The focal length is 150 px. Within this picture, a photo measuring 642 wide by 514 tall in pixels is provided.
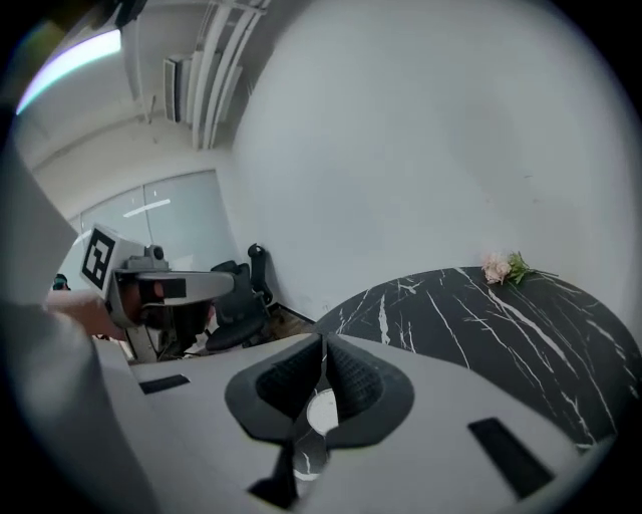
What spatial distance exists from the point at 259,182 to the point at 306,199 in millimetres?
899

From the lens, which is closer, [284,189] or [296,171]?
[296,171]

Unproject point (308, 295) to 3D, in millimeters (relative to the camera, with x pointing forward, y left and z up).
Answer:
(1554, 157, -364)

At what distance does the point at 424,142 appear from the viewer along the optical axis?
1.444 ft

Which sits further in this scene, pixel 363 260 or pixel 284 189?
pixel 284 189

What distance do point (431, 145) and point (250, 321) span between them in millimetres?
1752

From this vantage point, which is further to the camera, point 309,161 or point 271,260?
point 271,260

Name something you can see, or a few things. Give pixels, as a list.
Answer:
- tub [321, 413]

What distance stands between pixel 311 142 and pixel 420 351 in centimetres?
116.7

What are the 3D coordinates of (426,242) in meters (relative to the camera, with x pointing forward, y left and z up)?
(0.582, -0.444, 0.078)

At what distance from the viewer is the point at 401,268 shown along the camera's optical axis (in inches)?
28.03

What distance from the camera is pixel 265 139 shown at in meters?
1.224

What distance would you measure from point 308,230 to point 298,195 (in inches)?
11.41

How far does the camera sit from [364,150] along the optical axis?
636 millimetres

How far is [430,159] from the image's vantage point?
1.486 feet

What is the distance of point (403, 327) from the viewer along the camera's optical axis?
328 mm

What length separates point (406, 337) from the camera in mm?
295

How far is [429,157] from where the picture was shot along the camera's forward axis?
45.2 centimetres
